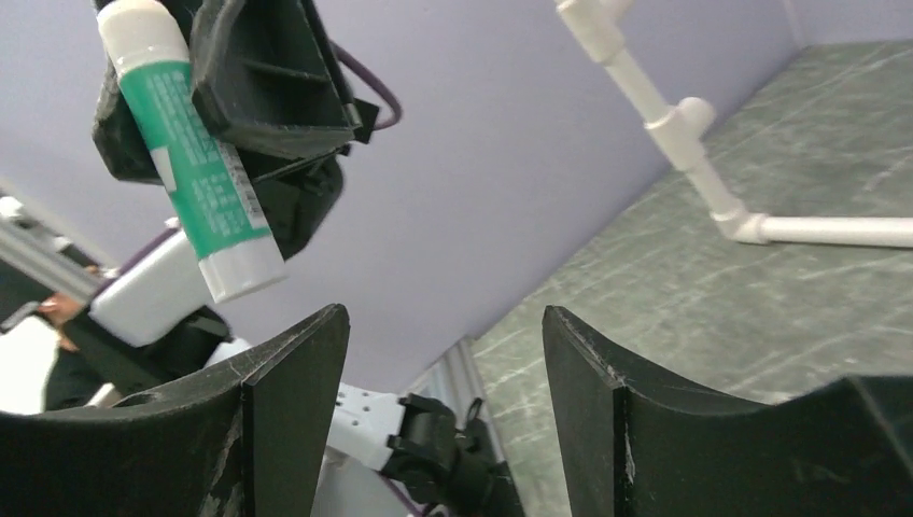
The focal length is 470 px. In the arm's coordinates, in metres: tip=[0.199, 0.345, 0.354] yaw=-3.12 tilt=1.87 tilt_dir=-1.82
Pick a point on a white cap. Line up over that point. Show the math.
White cap: at (141, 32)
Spot straight below the gripper: (446, 314)
Offset right in the image ~ -0.002 m
Offset up in the image ~ -0.001 m
Image right, in the arm's axes = (cos(yaw), sin(yaw)) = (cos(-3.12), sin(-3.12)) = (-1.000, -0.022)
Image up, in the arm's axes = (-sin(yaw), cos(yaw)) = (0.022, -1.000)
Move = offset right * image right + offset up * image up = -0.002 * (-1.000, -0.022) + (-0.001) * (0.022, -1.000) = (0.002, 0.001) m
New position = tip + move = (0.199, 0.345) + (0.002, 0.001) = (0.201, 0.346) m
Distance to move = sqrt(0.002**2 + 0.001**2) = 0.002 m
Lined up before moving (within 0.02 m)? 0.002 < 0.02, so yes
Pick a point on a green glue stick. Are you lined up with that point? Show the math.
Green glue stick: at (198, 162)
Spot straight below the gripper: (446, 314)
Offset right in the image ~ -0.009 m
Offset up in the image ~ -0.014 m (as if seen from straight overhead; perspective puts the point's pixel above the landing spot)
Image right, in the arm's axes = (cos(yaw), sin(yaw)) = (cos(-3.12), sin(-3.12)) = (-1.000, -0.022)
Image up, in the arm's axes = (-sin(yaw), cos(yaw)) = (0.022, -1.000)
Move = offset right * image right + offset up * image up = -0.009 * (-1.000, -0.022) + (-0.014) * (0.022, -1.000) = (0.009, 0.014) m
New position = tip + move = (0.199, 0.345) + (0.009, 0.014) = (0.208, 0.359) m
Distance to move = sqrt(0.009**2 + 0.014**2) = 0.017 m
Lined up (within 0.02 m)? 0.017 < 0.02, so yes
